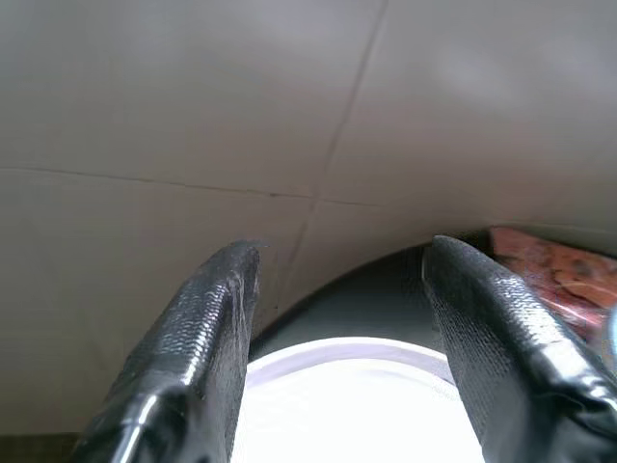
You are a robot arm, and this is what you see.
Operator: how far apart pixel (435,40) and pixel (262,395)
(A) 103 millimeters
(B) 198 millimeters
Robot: B
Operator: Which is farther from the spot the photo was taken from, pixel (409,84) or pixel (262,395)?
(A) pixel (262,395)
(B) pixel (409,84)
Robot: B
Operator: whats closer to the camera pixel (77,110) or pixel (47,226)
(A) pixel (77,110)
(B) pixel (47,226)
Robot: A
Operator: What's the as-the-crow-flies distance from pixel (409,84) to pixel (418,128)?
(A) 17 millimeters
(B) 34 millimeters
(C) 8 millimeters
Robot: B
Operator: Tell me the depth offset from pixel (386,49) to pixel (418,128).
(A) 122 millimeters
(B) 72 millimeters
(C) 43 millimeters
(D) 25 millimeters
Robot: C
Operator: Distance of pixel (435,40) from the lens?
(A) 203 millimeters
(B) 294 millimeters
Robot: A
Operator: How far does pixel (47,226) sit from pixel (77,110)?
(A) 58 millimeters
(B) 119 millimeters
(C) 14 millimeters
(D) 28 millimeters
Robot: B
